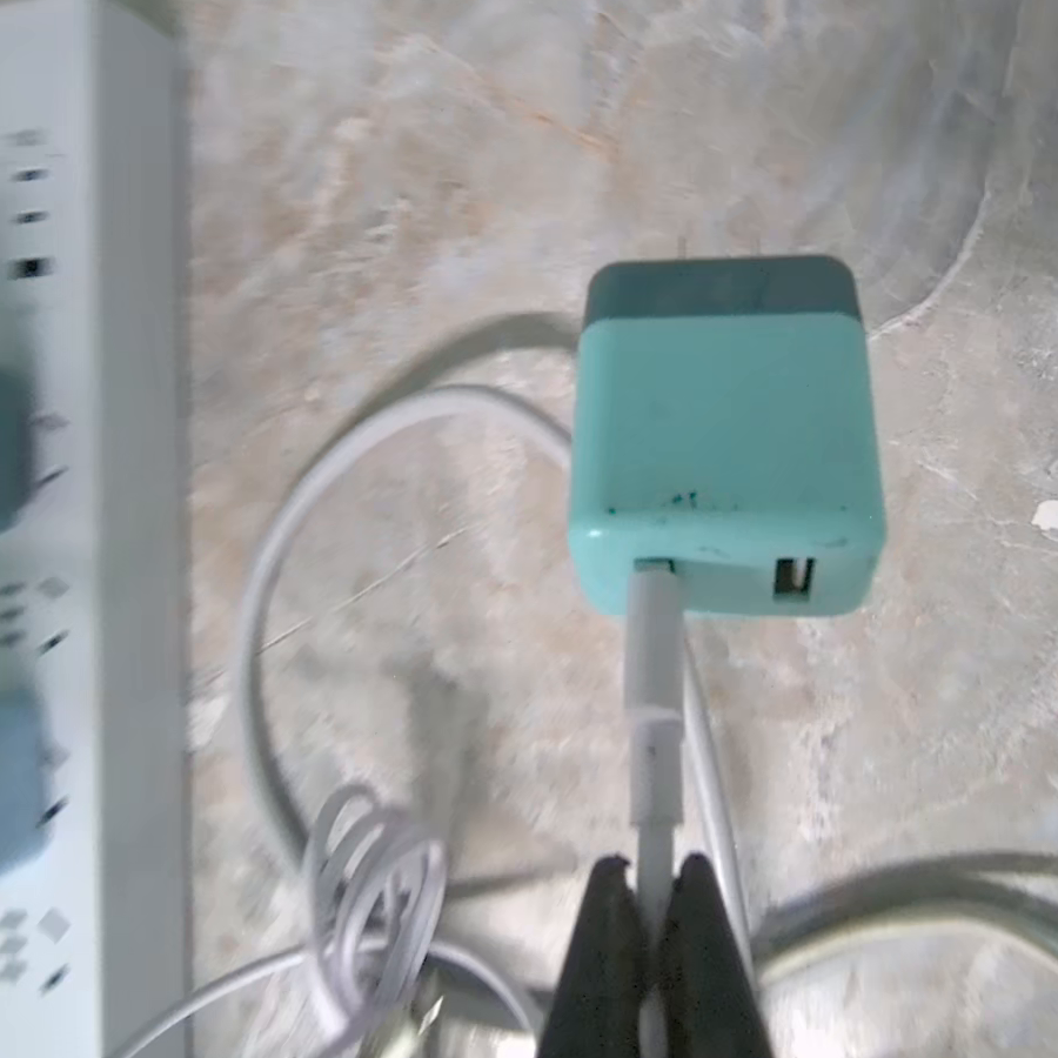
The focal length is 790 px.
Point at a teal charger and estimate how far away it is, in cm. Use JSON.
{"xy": [724, 422], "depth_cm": 10.4}
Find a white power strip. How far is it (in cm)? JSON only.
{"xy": [73, 75], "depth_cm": 21.7}
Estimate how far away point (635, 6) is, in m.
0.213
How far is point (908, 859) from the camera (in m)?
0.198
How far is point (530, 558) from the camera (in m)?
0.217
